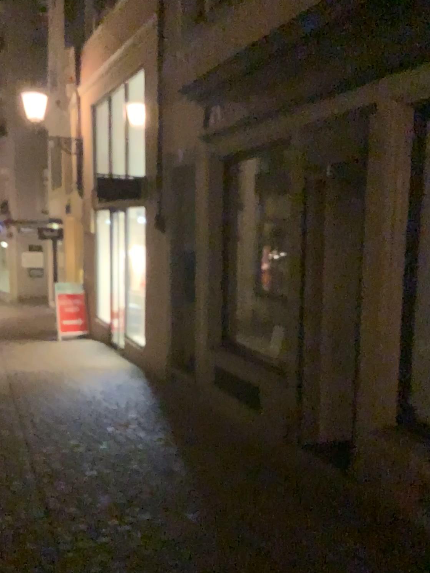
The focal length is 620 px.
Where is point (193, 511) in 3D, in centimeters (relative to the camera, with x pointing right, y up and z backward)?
(-13, -140, -381)

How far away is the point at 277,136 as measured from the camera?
16.4ft

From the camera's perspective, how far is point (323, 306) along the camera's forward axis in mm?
5019

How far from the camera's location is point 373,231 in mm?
4000

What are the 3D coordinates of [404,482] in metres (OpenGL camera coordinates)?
(1.13, -1.17, -3.72)

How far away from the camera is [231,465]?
467 centimetres

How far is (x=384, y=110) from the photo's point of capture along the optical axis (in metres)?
3.89

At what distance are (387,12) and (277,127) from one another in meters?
1.36

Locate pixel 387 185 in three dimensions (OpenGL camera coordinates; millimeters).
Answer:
(1067, 625, -3918)

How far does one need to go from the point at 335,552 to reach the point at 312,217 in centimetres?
255

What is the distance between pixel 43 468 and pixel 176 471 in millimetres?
1013

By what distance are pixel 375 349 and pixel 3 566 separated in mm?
2523

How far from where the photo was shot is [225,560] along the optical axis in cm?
321

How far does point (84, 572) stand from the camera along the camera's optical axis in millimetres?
3098

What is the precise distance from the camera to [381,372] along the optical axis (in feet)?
13.2

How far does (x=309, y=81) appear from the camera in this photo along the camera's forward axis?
181 inches
